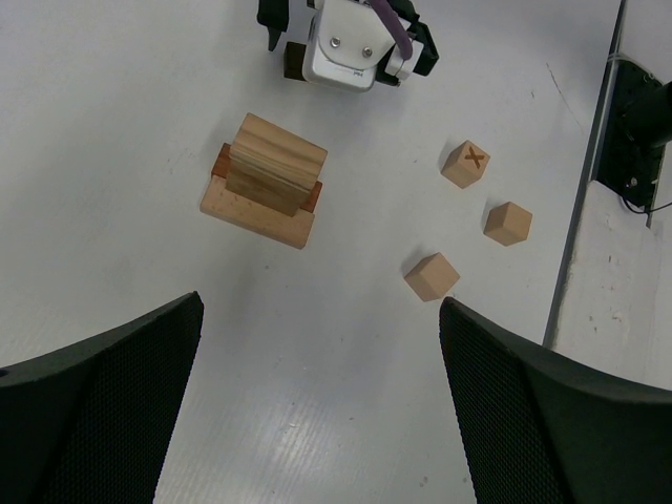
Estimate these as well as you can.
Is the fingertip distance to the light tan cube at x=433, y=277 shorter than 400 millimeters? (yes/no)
Yes

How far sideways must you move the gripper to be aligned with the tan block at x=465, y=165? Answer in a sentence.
I need to move sideways to line up with the tan block at x=465, y=165, and the move is 129 millimeters right.

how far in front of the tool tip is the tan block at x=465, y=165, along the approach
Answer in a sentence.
Counting only the direction the gripper points, the tan block at x=465, y=165 is ahead of the jaw tips by 237 millimeters.

